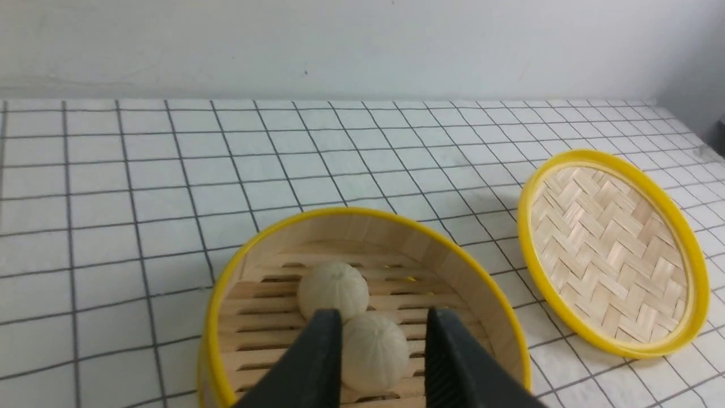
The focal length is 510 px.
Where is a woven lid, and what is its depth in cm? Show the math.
Pixel: (613, 256)
Opposite edges: (550, 160), (674, 347)
Span in pixels = √((674 - 550)² + (347 - 160)²) = 224 px
Actual span ≈ 21.4 cm
Depth = focal length × actual span / span in pixels = 510 × 21.4 / 224 = 48.7 cm
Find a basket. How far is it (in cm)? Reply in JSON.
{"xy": [421, 272], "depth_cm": 44.1}
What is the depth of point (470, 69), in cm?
71.6
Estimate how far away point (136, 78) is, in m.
0.533
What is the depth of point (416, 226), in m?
0.438
